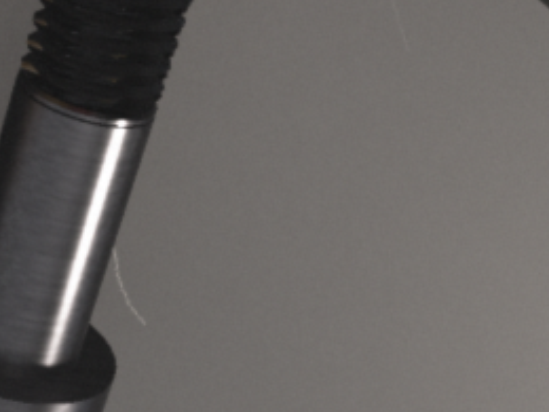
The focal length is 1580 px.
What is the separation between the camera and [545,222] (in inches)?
10.15

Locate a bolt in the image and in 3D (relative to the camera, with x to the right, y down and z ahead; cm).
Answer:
[89,83], at (-2.4, -1.6, 20.2)

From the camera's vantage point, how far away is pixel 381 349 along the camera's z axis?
0.858ft

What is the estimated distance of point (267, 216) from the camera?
24.4 cm

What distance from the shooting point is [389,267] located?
0.254 m
